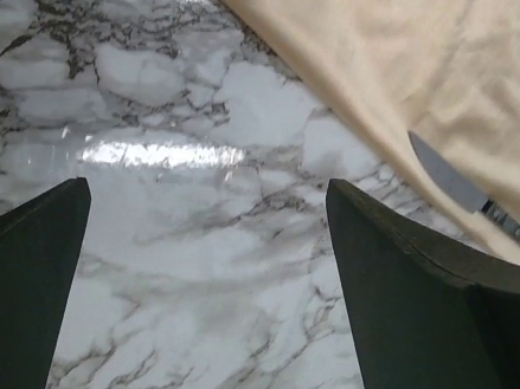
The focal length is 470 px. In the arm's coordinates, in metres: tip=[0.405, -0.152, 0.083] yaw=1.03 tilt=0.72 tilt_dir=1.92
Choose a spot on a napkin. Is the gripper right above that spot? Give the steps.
Napkin: pixel (436, 44)
Going straight down, the gripper lands at: (140, 132)
Error right in the picture ≈ 0.180 m
Error up in the picture ≈ 0.024 m
Picture right, in the arm's axes = (cos(yaw), sin(yaw)) = (cos(1.03), sin(1.03)) = (0.515, 0.857)
Picture up, in the arm's axes = (-sin(yaw), cos(yaw)) = (-0.857, 0.515)
Move = error right × picture right + error up × picture up = 0.180 × (0.515, 0.857) + 0.024 × (-0.857, 0.515) = (0.072, 0.167) m
New position = tip + move = (0.405, -0.152) + (0.072, 0.167) = (0.477, 0.015) m
Distance to move = √(0.072² + 0.167²) = 0.182 m
Lined up (within 0.02 m)? 0.182 ≥ 0.02, so no
